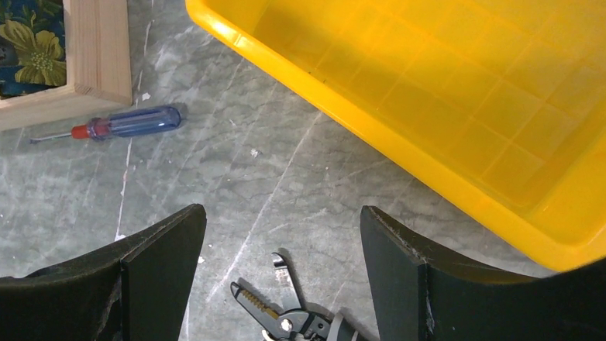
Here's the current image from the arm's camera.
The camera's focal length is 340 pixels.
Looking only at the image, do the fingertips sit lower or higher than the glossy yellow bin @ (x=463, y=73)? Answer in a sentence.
In the image, the fingertips appear lower than the glossy yellow bin @ (x=463, y=73).

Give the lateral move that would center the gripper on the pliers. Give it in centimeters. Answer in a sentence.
For the fingers to line up with the pliers, the hand should shift 0.9 centimeters to the right.

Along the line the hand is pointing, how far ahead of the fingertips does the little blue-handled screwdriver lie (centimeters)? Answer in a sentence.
The fingertips would draw even with the little blue-handled screwdriver after a forward move of 11.5 centimeters.

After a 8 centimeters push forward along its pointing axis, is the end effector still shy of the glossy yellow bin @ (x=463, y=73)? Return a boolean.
True

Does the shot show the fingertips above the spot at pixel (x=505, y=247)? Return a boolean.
True.

